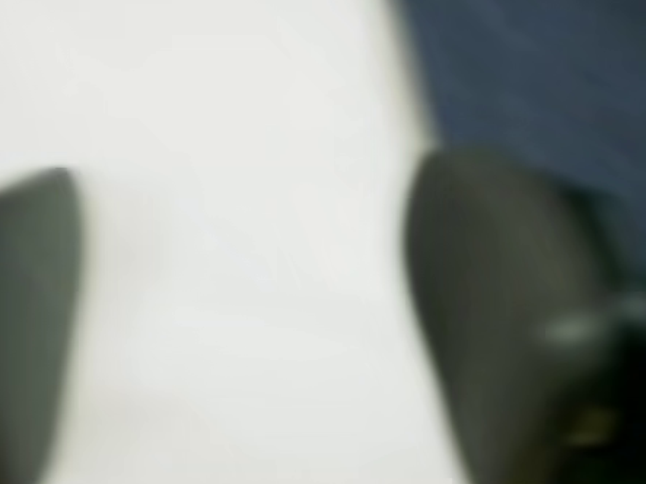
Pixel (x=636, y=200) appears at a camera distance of 0.18 m.
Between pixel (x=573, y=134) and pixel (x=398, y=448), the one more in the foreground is pixel (x=573, y=134).
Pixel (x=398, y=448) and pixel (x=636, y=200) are 0.09 m apart.
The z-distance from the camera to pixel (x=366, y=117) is 0.20 m.
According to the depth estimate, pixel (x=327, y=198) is 0.21 m from the camera.
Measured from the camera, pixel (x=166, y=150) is 0.23 m away.
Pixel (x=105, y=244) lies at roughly 0.24 m from the camera.
